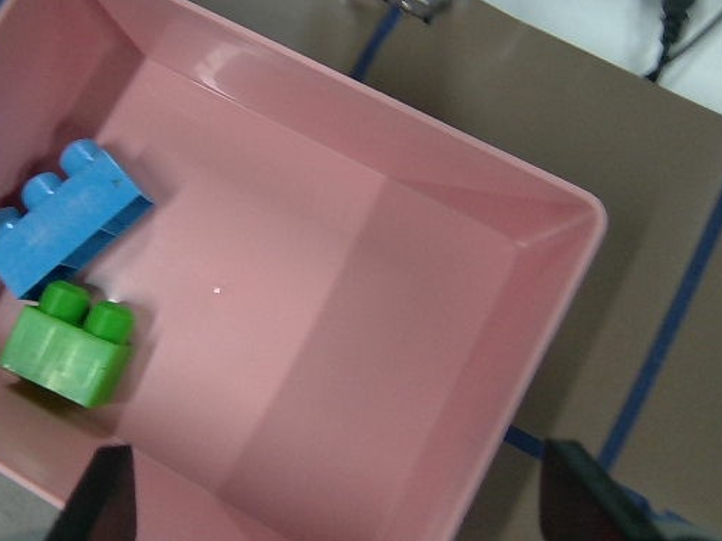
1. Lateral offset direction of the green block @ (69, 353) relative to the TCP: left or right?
Hmm, left.
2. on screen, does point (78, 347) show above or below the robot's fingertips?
Point (78, 347) appears above the robot's fingertips in the photo.
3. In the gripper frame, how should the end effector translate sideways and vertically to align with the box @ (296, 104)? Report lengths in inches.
The sideways and vertical offset from the gripper's axis to the box @ (296, 104) is 0.2 in left and 4.0 in up.
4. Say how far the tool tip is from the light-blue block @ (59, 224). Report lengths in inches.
11.2 in in a straight line.
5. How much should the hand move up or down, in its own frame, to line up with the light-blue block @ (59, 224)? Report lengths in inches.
Move 1.2 in up.
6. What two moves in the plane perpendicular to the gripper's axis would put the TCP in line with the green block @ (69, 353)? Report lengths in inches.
Move the gripper 5.4 in left and 1.7 in down.
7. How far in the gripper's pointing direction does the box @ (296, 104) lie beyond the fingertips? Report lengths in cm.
Approximately 23.5 cm.
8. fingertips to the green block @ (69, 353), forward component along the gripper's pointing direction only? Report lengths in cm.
Approximately 22.4 cm.
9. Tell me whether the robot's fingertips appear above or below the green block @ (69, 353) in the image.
The robot's fingertips appear below the green block @ (69, 353) in the image.
